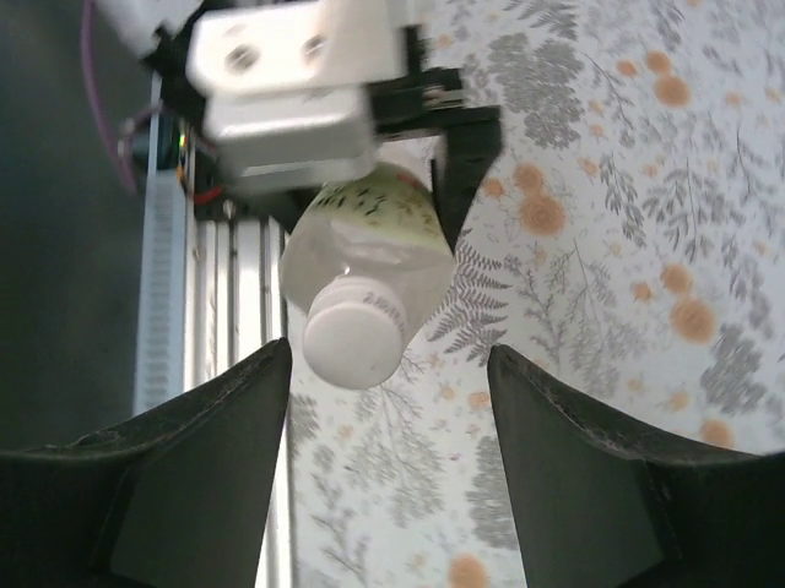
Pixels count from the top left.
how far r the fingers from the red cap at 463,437 I can't see the red cap here.
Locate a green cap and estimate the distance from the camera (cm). This image doesn't seem to have a green cap in it.
